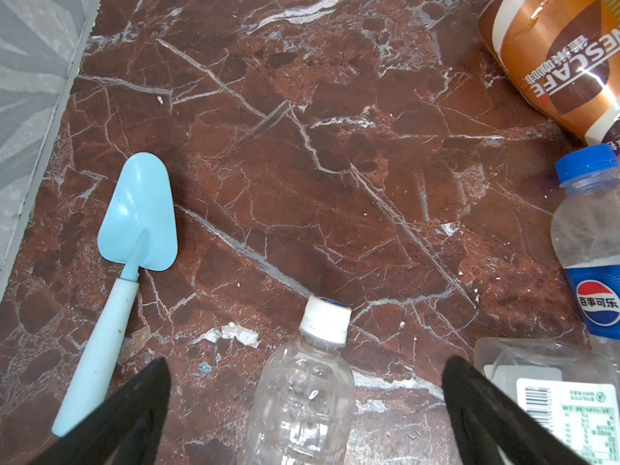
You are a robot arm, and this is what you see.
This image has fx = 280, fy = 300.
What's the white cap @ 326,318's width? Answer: 2.9 centimetres.
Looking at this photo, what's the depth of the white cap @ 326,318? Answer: 17.4 centimetres.
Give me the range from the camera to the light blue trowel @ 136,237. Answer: 23.6 centimetres.
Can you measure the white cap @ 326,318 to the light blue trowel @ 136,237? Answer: 17.4 centimetres.
